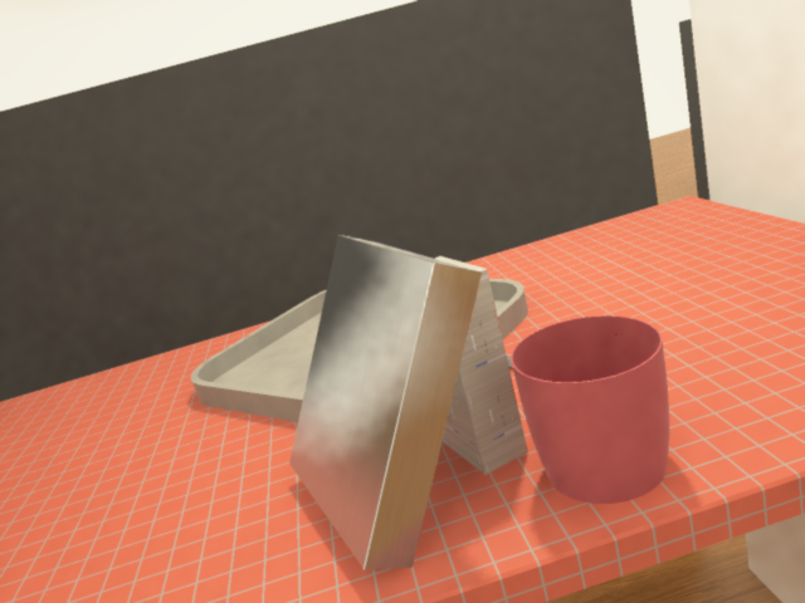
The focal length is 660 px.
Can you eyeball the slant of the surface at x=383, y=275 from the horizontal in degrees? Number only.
60
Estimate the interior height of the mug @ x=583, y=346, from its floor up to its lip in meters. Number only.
0.085
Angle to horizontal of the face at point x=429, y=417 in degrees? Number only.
90
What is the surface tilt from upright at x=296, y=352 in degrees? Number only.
90
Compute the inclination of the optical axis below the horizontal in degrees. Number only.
19
